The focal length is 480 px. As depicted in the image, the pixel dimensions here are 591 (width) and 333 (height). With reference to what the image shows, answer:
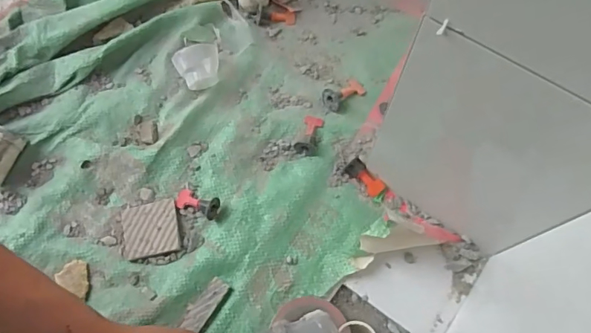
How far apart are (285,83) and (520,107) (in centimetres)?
31.1

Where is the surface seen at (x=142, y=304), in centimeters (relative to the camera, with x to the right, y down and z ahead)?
(-18.9, 17.0, 57.9)

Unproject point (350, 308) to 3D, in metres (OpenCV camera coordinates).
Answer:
(0.068, 0.176, 0.599)

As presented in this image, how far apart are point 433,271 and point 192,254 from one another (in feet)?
1.000

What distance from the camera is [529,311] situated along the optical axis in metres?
0.609

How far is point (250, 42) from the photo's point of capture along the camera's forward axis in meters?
0.722

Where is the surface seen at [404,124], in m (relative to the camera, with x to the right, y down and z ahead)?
(0.140, -0.054, 0.624)

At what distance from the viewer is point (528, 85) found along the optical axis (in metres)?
0.577

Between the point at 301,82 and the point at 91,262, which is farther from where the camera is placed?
the point at 301,82

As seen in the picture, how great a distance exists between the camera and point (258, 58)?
0.712 m

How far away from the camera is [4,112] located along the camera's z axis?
0.674 meters

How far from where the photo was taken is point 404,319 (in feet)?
1.932

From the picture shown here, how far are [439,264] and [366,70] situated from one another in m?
0.292

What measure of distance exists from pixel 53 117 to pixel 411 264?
53.8 cm

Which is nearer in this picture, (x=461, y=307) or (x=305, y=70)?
(x=461, y=307)

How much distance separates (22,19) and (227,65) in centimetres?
32.7

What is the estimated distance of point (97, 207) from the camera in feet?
2.078

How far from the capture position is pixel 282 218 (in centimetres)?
62.1

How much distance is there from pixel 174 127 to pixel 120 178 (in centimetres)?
10.1

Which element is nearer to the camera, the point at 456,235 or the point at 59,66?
the point at 456,235

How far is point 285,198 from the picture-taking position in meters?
0.628
